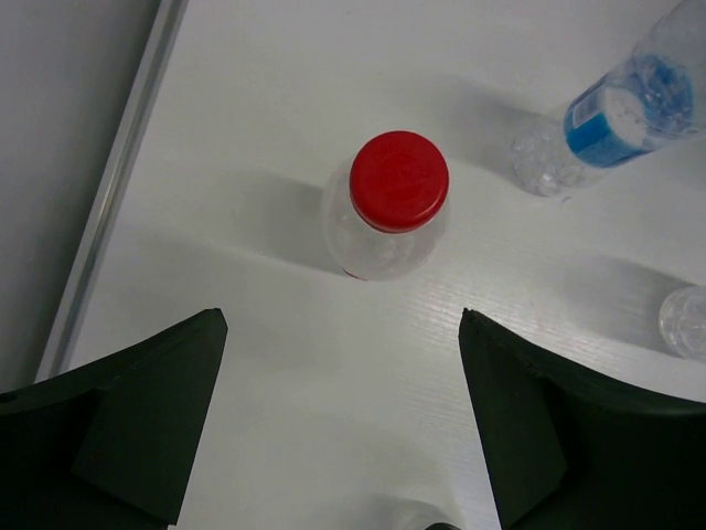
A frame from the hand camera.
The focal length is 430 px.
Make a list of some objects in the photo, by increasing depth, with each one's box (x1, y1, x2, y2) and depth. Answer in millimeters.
1. clear plastic water bottle: [322, 131, 449, 280], 134 mm
2. clear plastic water bottle: [512, 0, 706, 197], 216 mm

